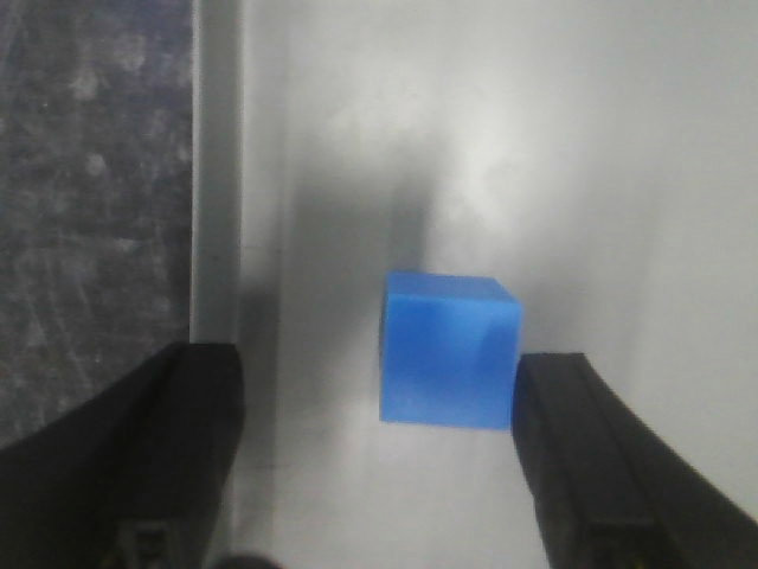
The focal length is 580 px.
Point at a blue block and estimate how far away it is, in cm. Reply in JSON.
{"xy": [450, 349], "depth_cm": 14.6}
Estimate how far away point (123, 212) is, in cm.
18.6
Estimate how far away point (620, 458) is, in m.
0.086
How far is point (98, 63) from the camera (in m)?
0.180
